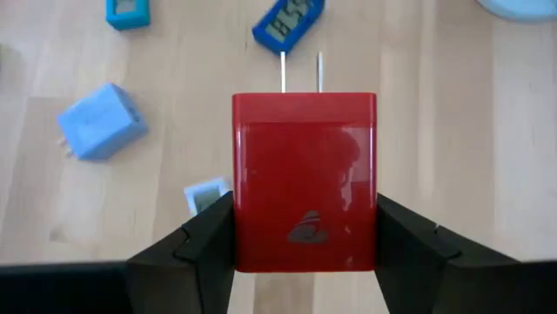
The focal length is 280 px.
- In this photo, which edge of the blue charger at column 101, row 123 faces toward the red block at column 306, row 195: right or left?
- right
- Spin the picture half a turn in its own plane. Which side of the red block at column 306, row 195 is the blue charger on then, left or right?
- right
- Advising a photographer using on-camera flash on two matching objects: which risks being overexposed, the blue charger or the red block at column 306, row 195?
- the red block
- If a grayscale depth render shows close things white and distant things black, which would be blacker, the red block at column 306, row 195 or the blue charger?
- the blue charger
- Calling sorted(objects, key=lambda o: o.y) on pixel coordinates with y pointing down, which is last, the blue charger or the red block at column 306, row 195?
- the red block
